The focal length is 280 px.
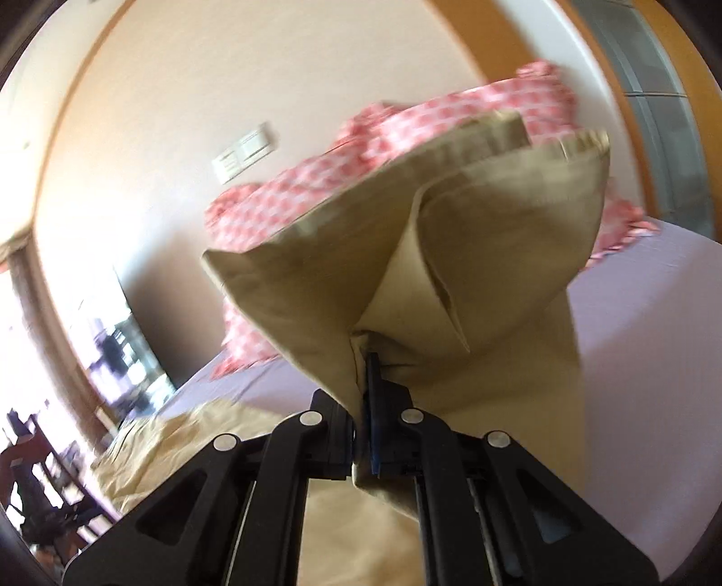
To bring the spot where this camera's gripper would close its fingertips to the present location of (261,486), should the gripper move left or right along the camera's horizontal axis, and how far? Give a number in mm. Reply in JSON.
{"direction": "left", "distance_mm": 24}

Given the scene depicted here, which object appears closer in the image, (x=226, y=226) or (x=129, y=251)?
(x=226, y=226)

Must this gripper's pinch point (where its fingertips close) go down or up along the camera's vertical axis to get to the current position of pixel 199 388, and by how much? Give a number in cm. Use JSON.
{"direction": "down", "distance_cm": 19.9}

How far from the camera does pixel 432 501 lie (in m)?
0.045

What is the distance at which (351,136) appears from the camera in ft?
1.694

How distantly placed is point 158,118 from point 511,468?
1.111m

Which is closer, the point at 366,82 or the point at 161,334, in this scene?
the point at 366,82

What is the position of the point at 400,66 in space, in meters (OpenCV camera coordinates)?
(0.089, -0.499, 0.458)

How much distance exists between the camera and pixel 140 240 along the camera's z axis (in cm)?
81.2

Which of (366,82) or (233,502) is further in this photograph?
(366,82)

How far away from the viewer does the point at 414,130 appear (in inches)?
16.64

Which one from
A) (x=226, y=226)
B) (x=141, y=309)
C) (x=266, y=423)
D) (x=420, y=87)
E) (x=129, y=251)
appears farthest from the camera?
(x=141, y=309)

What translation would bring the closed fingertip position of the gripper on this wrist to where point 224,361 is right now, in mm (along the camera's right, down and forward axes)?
(-373, 152, 547)

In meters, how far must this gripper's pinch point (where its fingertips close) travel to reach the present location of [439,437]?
0.065

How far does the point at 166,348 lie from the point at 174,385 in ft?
0.778

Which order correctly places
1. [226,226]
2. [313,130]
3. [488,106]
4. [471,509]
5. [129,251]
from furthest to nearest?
[129,251] → [226,226] → [313,130] → [488,106] → [471,509]

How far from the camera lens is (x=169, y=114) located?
1.964 ft

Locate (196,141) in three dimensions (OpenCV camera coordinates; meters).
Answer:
(-0.483, -0.443, 0.622)

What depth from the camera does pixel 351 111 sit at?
0.525m

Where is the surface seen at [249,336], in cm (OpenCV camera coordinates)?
(-23.5, 9.4, 55.0)

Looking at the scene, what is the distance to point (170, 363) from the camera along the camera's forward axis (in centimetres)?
104.5

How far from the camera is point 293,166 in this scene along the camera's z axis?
603mm

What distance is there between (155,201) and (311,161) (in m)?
0.645

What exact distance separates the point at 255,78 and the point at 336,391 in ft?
2.548

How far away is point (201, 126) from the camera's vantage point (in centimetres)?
60.0

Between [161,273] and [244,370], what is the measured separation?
611 mm

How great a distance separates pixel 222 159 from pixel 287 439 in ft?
2.553
